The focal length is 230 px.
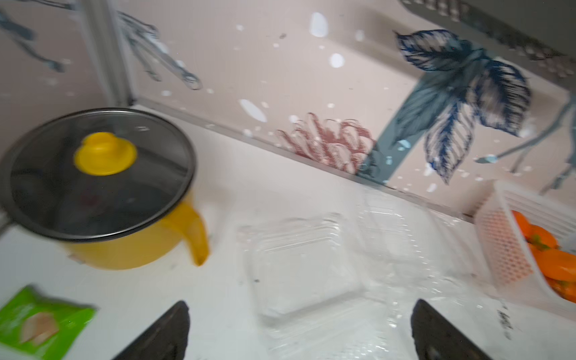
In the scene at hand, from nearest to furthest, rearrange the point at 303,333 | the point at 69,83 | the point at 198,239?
the point at 198,239
the point at 303,333
the point at 69,83

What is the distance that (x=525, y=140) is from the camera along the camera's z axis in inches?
17.27

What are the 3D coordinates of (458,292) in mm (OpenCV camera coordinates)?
(343, 212, 433)

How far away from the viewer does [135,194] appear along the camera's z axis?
0.802 ft

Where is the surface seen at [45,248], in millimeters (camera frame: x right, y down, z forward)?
(-310, 82, 306)

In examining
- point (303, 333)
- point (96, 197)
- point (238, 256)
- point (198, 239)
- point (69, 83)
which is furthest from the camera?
point (69, 83)

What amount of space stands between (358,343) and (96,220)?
0.37 metres

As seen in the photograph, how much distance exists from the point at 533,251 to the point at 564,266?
0.06 m

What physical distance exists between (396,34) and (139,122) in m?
0.40

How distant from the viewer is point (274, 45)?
15.82 inches

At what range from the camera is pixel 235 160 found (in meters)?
0.47

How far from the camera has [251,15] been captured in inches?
14.80

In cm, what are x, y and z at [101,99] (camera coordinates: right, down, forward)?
(-37.2, -15.0, 47.3)

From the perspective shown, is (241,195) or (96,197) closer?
(96,197)

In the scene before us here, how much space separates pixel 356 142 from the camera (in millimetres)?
513

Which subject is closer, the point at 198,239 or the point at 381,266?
the point at 198,239

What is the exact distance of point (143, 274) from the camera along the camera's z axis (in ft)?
1.04

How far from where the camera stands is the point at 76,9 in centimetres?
37.5

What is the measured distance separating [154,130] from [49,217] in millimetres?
132

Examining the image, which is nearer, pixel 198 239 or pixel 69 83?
pixel 198 239

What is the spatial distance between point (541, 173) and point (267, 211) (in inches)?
24.51

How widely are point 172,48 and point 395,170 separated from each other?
537mm

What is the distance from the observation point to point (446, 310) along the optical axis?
15.93 inches
